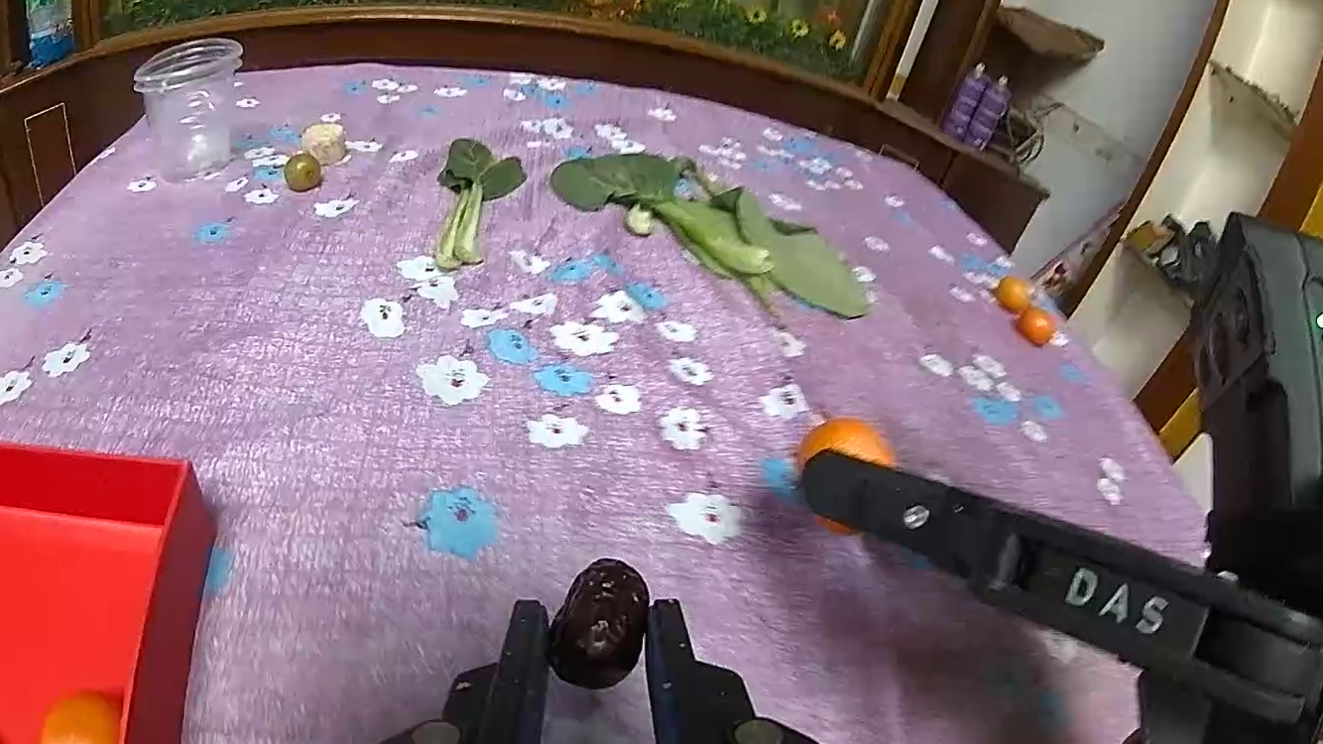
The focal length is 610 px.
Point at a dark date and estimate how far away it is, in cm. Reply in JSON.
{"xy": [597, 631], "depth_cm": 11.7}
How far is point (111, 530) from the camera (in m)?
0.150
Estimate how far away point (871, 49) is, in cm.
112.1
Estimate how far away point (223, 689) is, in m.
0.137
